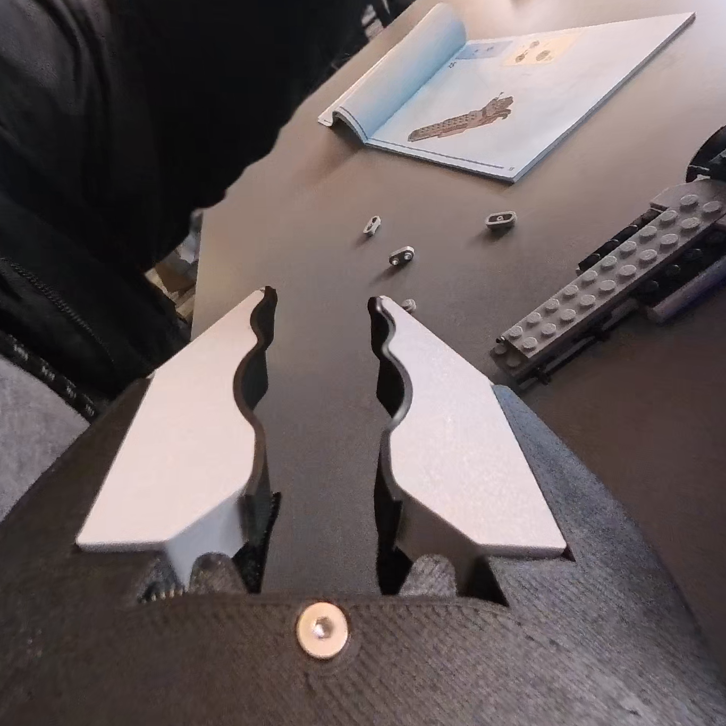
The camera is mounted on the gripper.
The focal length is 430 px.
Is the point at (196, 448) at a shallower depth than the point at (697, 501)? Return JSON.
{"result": true}
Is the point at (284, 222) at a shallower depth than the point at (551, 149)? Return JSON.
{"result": false}
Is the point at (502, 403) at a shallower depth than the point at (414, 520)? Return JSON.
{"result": false}
